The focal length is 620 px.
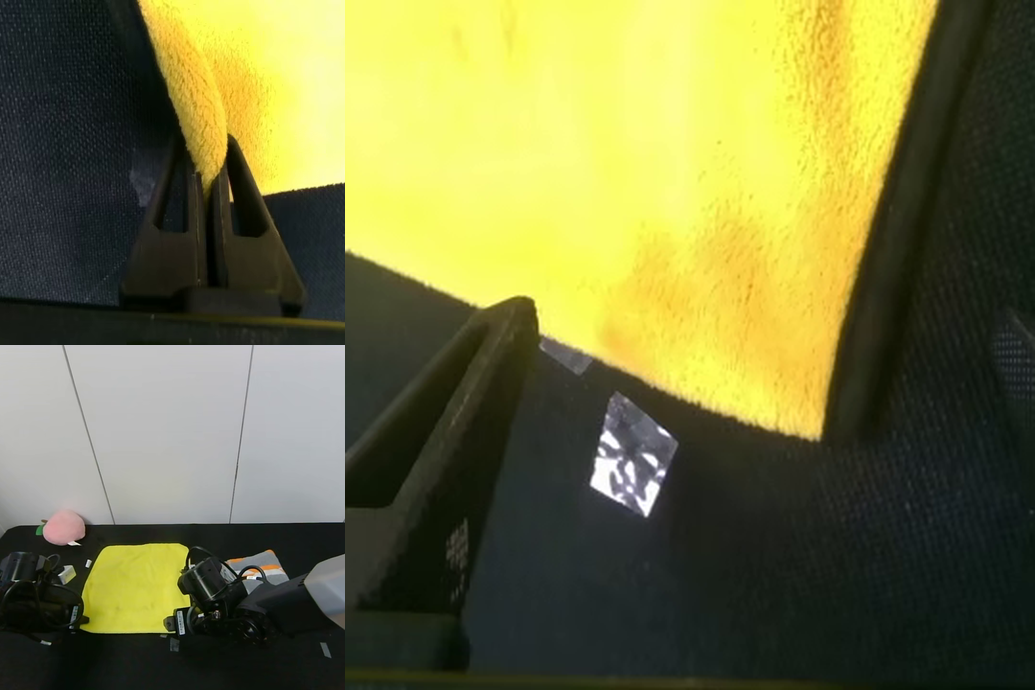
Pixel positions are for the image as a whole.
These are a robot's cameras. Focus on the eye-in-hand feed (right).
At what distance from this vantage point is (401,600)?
72 millimetres

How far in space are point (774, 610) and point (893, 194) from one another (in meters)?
0.100

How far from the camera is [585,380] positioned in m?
0.158

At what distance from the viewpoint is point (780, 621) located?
14.8cm

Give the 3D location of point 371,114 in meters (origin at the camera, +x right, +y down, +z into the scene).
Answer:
(-0.082, -0.059, 0.163)

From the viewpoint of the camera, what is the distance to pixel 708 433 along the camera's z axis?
0.149 meters

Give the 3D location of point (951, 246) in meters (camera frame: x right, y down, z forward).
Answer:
(0.054, -0.020, 0.126)

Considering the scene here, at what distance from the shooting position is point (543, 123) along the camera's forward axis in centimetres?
14.7

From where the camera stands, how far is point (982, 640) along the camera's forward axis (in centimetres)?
13.3

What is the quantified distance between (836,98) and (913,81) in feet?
0.050

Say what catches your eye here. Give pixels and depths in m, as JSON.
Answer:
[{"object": "towel", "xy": [639, 154], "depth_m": 0.140}]

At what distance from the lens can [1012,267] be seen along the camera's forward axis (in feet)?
0.404

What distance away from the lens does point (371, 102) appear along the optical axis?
6.38 inches

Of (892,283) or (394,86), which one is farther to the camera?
(394,86)

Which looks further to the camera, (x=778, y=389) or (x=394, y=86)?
(x=394, y=86)

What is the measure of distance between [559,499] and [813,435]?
71mm

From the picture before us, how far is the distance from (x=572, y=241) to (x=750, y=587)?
93mm
